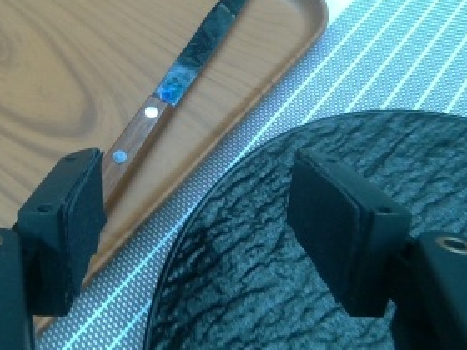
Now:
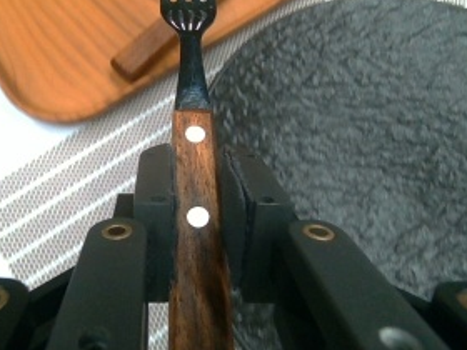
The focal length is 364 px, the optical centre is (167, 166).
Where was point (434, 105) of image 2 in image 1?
hidden
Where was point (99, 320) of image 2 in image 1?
on the gripper
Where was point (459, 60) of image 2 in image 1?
[449, 176]
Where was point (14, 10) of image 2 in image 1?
out of view
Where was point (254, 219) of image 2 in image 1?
on the gripper
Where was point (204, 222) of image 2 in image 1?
out of view
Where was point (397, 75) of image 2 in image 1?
hidden
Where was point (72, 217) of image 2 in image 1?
out of view
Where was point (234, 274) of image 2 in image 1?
on the gripper
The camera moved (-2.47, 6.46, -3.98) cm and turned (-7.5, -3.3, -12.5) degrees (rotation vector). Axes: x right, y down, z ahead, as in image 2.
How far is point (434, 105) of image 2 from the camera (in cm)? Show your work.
Match in image 1: hidden, so can't triangulate
Depth by eye ≈ 17.9 cm
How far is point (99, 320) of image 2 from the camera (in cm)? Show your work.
Match in image 1: it moves with the camera, so can't triangulate
Depth by eye ≈ 5.1 cm
